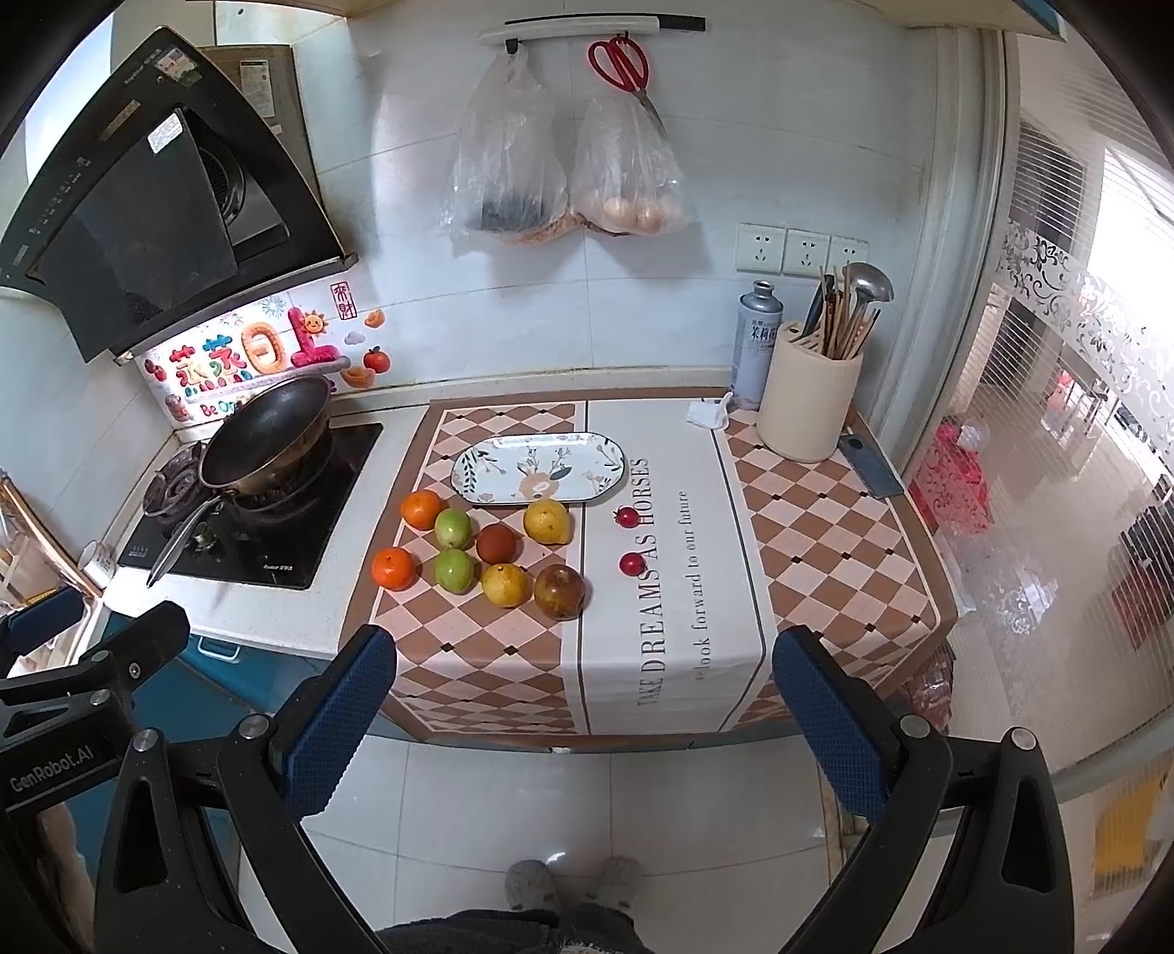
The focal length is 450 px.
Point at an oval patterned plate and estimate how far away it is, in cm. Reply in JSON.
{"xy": [485, 470], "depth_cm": 73.8}
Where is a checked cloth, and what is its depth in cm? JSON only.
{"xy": [485, 646], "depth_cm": 53.0}
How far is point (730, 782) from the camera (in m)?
1.013
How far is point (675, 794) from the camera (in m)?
1.006
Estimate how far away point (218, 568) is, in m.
0.627
